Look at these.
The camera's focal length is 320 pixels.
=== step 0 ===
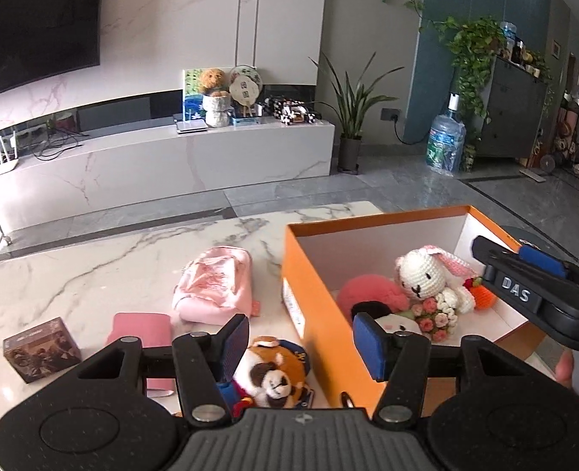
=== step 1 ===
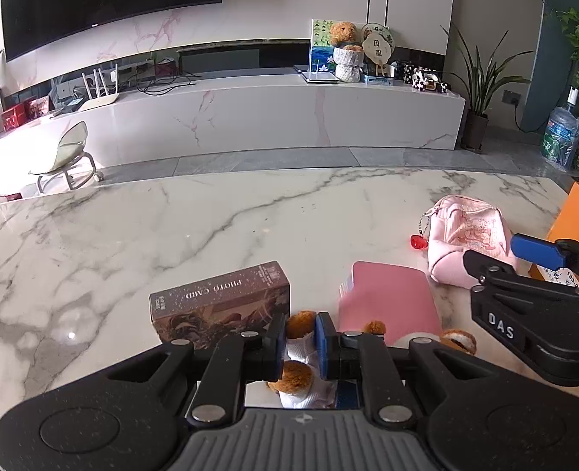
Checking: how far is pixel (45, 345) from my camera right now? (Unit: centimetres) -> 20.7cm.
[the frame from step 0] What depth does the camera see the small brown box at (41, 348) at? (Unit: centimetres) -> 25.2cm.
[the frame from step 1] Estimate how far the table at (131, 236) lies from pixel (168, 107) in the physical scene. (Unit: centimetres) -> 114.8cm.
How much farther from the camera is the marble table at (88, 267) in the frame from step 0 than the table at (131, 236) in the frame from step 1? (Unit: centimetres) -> 11.7cm.
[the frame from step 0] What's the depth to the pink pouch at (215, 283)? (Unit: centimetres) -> 38.7cm.
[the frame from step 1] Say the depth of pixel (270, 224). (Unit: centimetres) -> 33.6cm.
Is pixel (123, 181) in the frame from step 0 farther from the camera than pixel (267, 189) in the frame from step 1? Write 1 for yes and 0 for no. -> 1
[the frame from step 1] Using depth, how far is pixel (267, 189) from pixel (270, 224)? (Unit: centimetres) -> 7.2cm.
